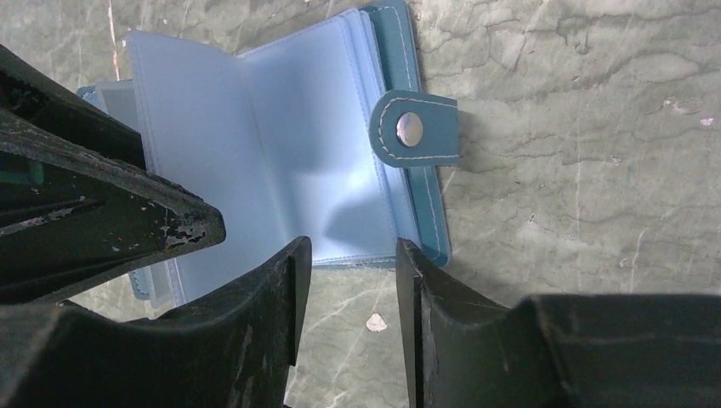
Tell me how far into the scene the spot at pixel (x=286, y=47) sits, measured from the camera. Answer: Depth: 0.154 m.
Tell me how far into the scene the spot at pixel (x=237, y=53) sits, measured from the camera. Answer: Depth: 0.172 m.
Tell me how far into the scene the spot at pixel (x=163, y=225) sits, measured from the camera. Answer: Depth: 0.110 m.
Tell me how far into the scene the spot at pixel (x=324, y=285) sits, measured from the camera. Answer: Depth: 0.181 m.
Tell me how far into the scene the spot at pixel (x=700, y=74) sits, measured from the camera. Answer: Depth: 0.105 m.
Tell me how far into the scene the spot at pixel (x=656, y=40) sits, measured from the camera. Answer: Depth: 0.108 m.
